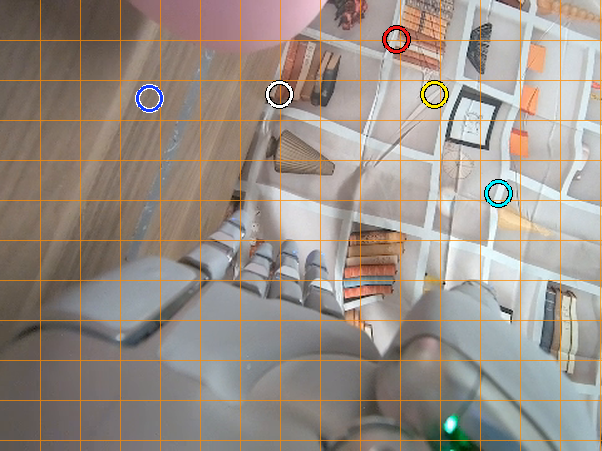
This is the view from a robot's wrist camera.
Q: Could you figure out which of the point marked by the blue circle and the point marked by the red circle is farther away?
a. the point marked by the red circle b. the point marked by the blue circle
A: a
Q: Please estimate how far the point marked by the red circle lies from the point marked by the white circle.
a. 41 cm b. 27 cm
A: b
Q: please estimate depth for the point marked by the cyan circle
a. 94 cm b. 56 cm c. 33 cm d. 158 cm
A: b
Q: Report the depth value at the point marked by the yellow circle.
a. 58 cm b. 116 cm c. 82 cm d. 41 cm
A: a
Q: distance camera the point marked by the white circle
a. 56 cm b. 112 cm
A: a
